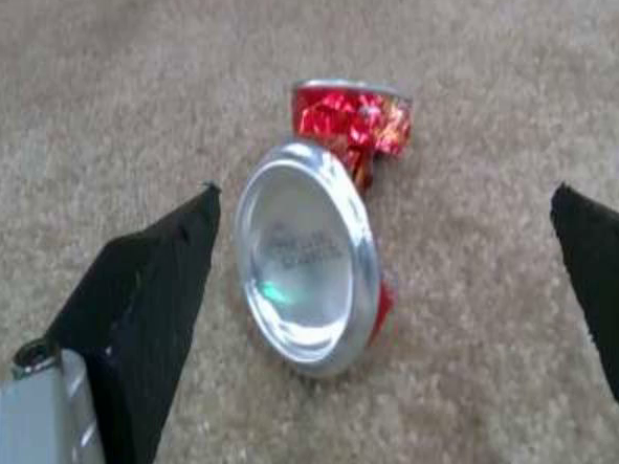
(1) How far is the surface at x=156, y=412 from where the picture was taken?
Solution: about 100 millimetres
(2) I'd like to know which is nearer the camera: the surface at x=78, y=461 or the crushed red can located at x=306, y=264.
Solution: the surface at x=78, y=461
(3) The surface at x=418, y=269 closer than the surface at x=592, y=244? Yes or no?
Solution: no
(4) The surface at x=155, y=394 and the surface at x=374, y=42: which of them is farther from the lens?
Solution: the surface at x=374, y=42
